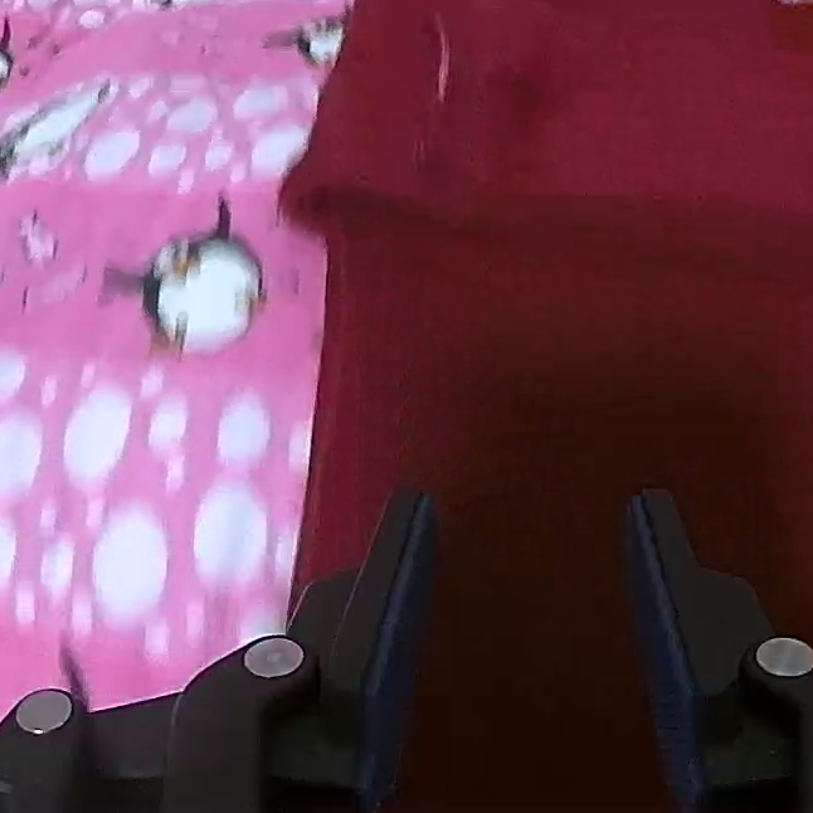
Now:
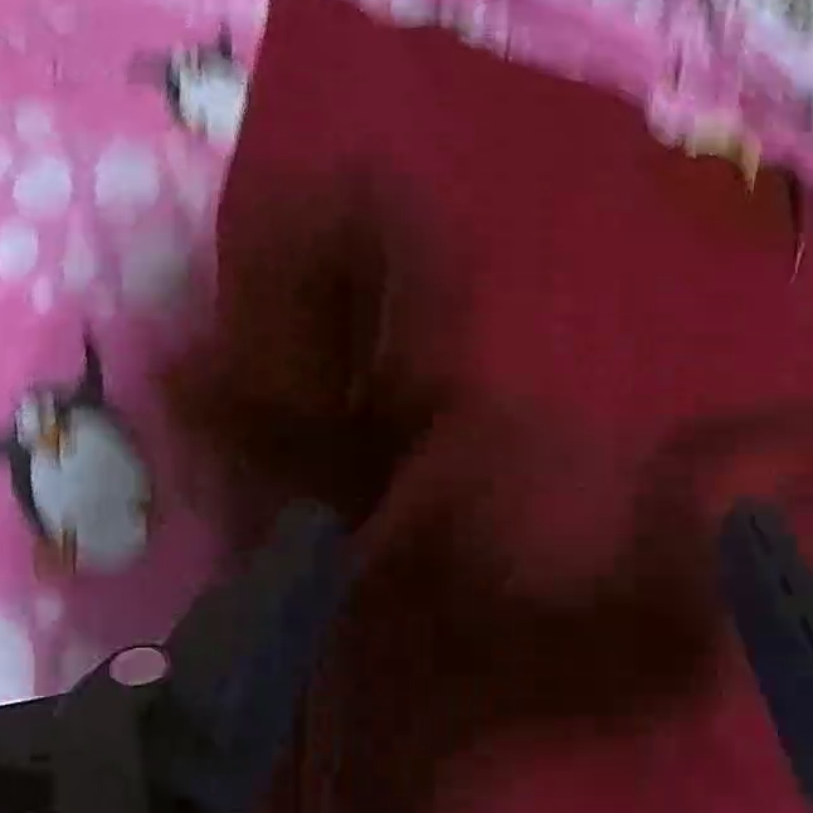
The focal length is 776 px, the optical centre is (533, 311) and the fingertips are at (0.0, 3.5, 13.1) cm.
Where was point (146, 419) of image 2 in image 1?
[262, 242]
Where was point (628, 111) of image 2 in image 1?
out of view
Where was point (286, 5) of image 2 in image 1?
out of view
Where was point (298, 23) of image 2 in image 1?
out of view
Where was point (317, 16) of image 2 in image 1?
out of view
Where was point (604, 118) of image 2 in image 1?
out of view
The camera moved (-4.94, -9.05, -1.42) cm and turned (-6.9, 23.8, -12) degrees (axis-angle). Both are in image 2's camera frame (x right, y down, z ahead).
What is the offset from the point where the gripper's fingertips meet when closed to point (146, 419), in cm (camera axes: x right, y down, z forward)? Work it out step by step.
In image 1: (262, 242)
Lens distortion: significant, but it mostly cancels in the depth
Without the rotation = (262, 242) rotated by (6.9, -23.8, 12) degrees = (-163, -3)
Shift in y = -3 - 419 = -422 px
Pixels from centre = -3 - 311 = -314 px
Depth = (focal length * move down - pixels from centre * move ahead) / shift = (776 * (-9.05) - (-314) * (-1.42)) / (-422) = (-7022.8 - 445.88) / (-422) = -7468.68 / (-422) = 17.7 cm
Right of the camera ≈ -9.8 cm
Down from the camera ≈ 2.7 cm
From the fingertips = (right, down, depth) - fingertips = (-9.8, 2.7, 17.7) - (0.0, 3.5, 13.1) = (-9.8, -0.8, 4.6) cm
Would the fingertips close on that exact spot? no
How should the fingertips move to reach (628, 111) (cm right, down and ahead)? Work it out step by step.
In image 1: out of view, so can't triangulate
Estimated depth ≈ 33.7 cm
Right of the camera ≈ 4.3 cm
Down from the camera ≈ -8.9 cm
From the fingertips = (right, down, depth) - fingertips = (4.3, -8.9, 33.7) - (0.0, 3.5, 13.1) = (4.3, -12.4, 20.6) cm
Would the fingertips close on that exact spot? no
